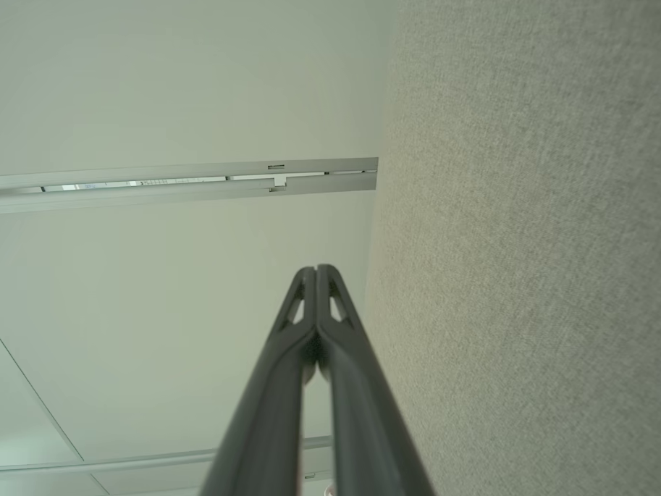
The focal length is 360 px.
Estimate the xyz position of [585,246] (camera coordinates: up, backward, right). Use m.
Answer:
(0.001, -0.152, 0.104)

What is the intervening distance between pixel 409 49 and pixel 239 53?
1.393 ft

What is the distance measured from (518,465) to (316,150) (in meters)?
0.653

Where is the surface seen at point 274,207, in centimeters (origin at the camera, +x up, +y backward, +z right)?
(8.9, -78.8, -12.5)

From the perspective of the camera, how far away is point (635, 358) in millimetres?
135

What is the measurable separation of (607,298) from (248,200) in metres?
0.697

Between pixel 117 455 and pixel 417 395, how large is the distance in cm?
123.1

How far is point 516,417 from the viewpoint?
0.197 m

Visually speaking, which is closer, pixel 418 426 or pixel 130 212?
pixel 418 426

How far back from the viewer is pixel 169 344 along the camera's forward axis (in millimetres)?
915

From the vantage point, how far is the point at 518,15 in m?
0.181

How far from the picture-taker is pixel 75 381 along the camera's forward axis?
36.16 inches

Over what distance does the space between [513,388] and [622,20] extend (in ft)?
0.561

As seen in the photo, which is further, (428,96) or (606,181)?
(428,96)

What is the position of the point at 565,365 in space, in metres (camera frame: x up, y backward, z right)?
(-0.052, -0.165, 0.104)

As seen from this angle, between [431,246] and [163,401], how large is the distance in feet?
3.392

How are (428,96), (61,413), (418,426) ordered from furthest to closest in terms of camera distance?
(61,413)
(418,426)
(428,96)

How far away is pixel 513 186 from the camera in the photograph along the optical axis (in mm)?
190

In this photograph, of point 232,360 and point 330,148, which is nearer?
point 330,148

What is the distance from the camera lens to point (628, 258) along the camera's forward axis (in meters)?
0.135

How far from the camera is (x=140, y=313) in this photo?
2.792ft

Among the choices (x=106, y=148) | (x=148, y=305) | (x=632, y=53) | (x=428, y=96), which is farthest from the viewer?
(x=148, y=305)

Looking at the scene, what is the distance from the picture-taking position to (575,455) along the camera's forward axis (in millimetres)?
163
